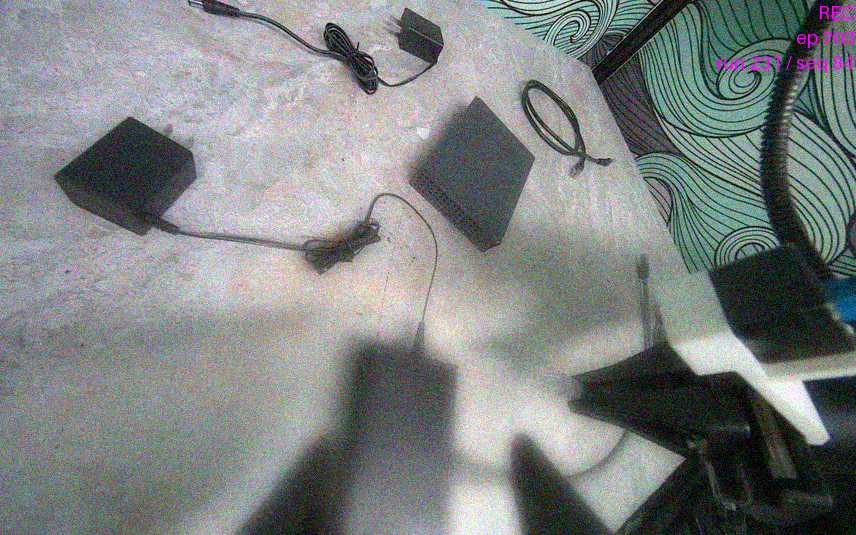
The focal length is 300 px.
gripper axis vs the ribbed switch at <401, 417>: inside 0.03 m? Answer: No
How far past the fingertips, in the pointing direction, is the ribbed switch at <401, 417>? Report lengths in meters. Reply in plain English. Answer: 0.067 m along the approach axis.
